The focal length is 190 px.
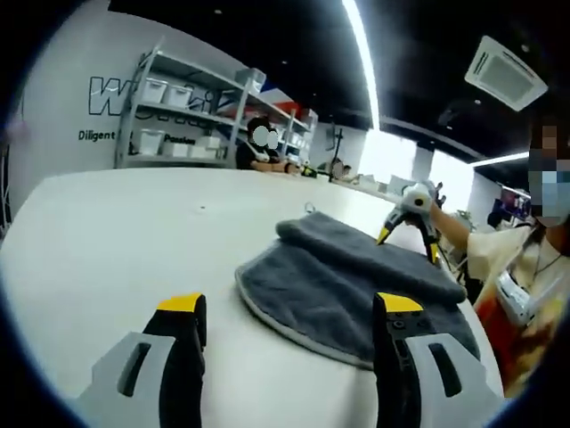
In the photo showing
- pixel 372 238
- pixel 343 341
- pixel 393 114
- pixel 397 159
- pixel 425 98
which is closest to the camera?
pixel 343 341

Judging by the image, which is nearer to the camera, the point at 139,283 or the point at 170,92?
the point at 139,283

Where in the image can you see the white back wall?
(67, 97)

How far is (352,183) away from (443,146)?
12.628ft

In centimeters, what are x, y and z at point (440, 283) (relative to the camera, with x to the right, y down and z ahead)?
(23.4, 10.8, 20.5)

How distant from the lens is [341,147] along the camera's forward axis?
578.4 centimetres

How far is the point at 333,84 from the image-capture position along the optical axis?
324.7 cm

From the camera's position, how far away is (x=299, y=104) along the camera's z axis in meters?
4.67

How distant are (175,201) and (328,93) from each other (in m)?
4.58

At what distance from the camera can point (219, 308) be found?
0.15 meters

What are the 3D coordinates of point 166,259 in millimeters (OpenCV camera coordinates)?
(-143, 54, 186)

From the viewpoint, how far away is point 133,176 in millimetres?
496

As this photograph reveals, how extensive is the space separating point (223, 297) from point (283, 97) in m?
4.84

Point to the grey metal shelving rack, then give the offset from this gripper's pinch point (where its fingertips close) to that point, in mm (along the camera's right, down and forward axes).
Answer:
(191, 111), offset (-1075, -1177, 1556)

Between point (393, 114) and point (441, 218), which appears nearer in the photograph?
point (441, 218)

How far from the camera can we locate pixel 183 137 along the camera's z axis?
2.33 meters

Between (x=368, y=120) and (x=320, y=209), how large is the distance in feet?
18.29

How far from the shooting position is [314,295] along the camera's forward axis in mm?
189

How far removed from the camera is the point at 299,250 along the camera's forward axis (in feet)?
0.91
